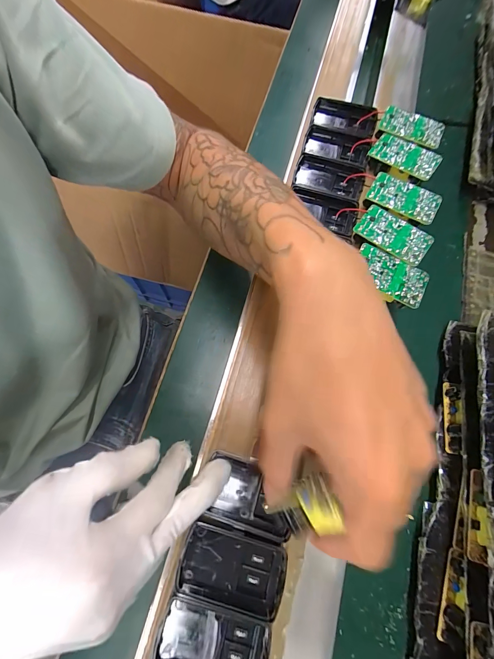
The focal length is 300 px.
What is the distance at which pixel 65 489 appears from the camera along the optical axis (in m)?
0.163

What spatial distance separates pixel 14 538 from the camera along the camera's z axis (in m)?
0.150

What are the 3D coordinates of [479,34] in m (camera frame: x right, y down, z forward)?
(0.352, -0.447, 0.448)

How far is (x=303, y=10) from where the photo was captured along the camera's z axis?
0.511 metres

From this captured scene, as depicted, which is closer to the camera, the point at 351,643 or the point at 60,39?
the point at 60,39

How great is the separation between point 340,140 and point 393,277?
0.580 feet

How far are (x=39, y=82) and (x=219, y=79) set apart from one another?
674 millimetres

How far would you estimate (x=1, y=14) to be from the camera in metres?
0.133

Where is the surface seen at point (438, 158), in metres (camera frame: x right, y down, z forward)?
(0.188, -0.168, 0.290)

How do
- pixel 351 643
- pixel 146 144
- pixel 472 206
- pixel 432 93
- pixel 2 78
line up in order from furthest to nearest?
pixel 432 93 → pixel 472 206 → pixel 351 643 → pixel 146 144 → pixel 2 78

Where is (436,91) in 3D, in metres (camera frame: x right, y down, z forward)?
(0.273, -0.343, 0.427)

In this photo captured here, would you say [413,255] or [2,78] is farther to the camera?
[413,255]

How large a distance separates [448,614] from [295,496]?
0.599 ft

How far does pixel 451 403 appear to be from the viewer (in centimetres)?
27.5

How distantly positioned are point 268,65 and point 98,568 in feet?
2.556

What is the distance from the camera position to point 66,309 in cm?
25.2

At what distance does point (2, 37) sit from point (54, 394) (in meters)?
0.287

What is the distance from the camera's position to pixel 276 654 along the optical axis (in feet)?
0.630

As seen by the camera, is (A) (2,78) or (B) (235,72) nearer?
(A) (2,78)

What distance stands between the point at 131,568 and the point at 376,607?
216 mm

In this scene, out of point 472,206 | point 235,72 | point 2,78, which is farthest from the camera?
point 235,72

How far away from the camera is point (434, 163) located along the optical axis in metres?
0.288

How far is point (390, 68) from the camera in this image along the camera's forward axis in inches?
17.16
